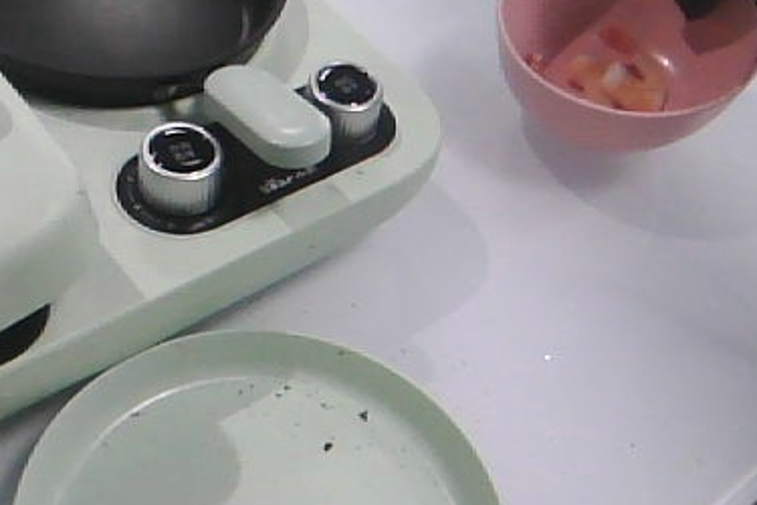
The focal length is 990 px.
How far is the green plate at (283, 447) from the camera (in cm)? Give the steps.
True span ≈ 18.4 cm
Edge pixels: (17, 500), (497, 502)
Span in pixels = sqrt((497 - 17)^2 + (502 - 500)^2) = 480 px
Distance from the camera = focal length * true span / span in pixels = 990 * 18.4 / 480 = 38.0 cm
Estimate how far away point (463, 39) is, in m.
0.587
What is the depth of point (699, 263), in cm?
50.6
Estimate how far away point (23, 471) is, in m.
0.367
